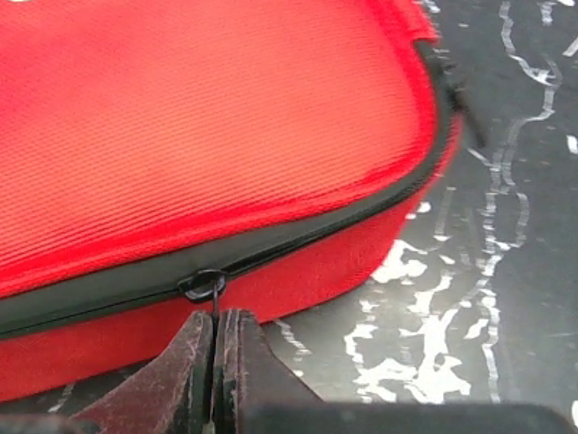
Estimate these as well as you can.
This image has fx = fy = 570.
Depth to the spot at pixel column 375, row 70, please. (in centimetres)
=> 17.3 centimetres
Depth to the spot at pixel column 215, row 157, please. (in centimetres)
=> 15.0 centimetres
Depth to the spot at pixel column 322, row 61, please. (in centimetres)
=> 17.0 centimetres
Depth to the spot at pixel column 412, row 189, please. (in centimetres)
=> 16.0 centimetres
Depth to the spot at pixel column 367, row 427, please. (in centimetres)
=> 3.3 centimetres
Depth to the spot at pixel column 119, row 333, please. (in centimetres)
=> 17.3 centimetres
